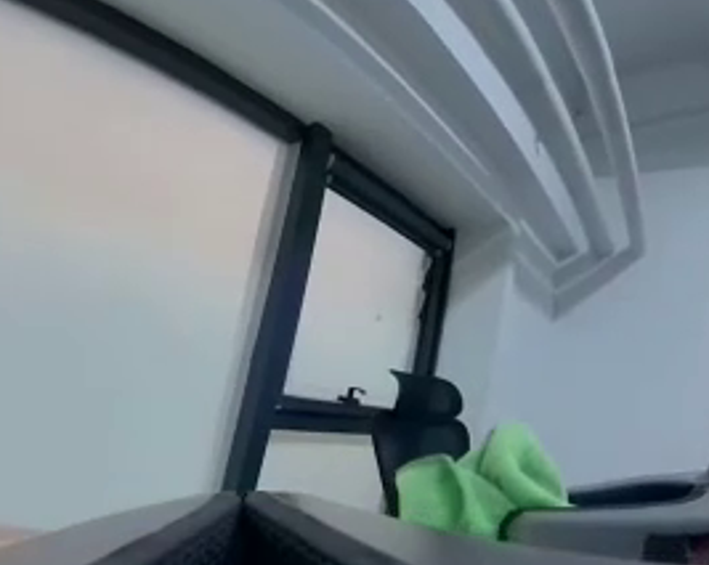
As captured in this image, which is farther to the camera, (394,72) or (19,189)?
(394,72)

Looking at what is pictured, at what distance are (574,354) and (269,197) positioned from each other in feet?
6.57

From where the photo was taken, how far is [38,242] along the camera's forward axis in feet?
2.17

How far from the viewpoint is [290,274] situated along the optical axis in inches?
43.93

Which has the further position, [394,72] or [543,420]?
[543,420]

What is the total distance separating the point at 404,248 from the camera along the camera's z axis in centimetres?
164.6

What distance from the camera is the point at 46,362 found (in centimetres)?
67.1

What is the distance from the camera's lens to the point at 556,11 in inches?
35.35

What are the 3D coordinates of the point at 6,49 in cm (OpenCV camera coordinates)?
(-70.4, -53.4, 58.3)

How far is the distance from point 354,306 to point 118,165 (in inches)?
34.82

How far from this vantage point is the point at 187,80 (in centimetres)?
92.1

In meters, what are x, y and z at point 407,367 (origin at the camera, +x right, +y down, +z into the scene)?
(0.225, 0.348, 1.683)

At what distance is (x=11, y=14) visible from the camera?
0.58 meters

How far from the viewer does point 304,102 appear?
108.9 cm

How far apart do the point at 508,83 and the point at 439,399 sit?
102.6 centimetres

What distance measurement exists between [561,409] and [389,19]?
194.3 centimetres

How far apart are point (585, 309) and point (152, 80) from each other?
2.45 m

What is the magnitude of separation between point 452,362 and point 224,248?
108.6 cm

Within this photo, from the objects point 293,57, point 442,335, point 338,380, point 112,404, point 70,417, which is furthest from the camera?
point 442,335

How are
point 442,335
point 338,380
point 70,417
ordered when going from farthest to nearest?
point 442,335 > point 338,380 > point 70,417

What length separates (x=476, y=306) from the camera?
1.71 metres

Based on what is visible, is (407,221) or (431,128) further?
(407,221)

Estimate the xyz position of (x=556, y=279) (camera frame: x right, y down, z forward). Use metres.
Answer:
(1.231, -0.023, 2.469)
